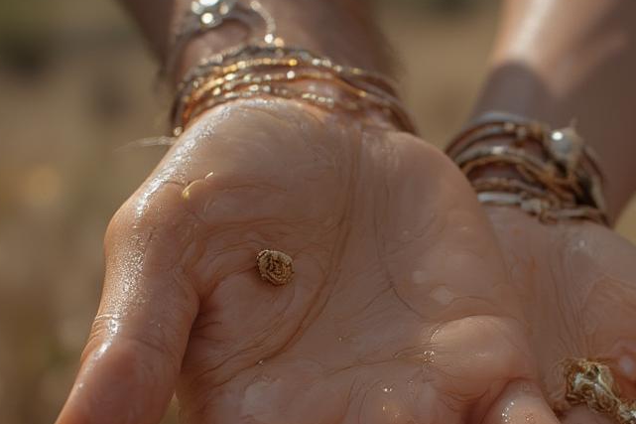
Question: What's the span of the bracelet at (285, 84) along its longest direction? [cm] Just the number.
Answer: 6.4

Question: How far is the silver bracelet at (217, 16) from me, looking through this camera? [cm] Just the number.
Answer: 51.8

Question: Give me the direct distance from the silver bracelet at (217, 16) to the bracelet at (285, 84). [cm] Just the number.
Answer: 4.0

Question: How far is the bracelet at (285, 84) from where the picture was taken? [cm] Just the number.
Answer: 49.6

